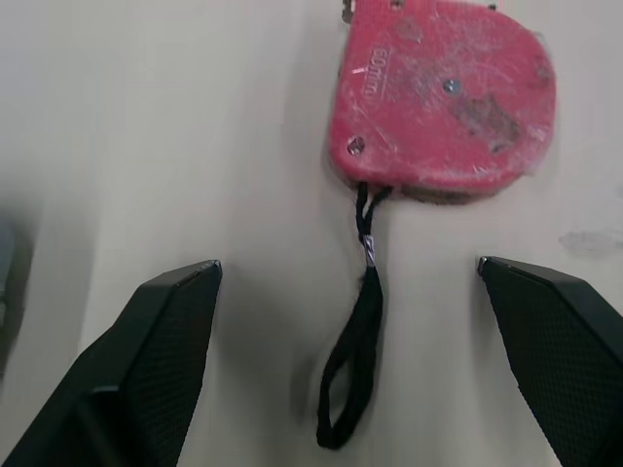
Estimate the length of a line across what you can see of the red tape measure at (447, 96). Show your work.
Real size ≈ 5.9 cm
Edges: (337, 86), (555, 107)
Size in the image = √((555 - 337)² + (107 - 86)²) = 219 px
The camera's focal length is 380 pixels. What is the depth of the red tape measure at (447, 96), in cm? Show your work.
Depth = focal length × real size / size in the image = 380 × 5.9 / 219 = 10.2 cm
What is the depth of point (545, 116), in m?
0.10
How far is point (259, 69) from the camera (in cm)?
12.0
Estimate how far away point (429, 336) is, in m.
0.10
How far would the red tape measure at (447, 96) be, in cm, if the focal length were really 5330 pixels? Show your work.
Depth = focal length × real size / size in the image = 5330 × 5.9 / 219 = 143.6 cm
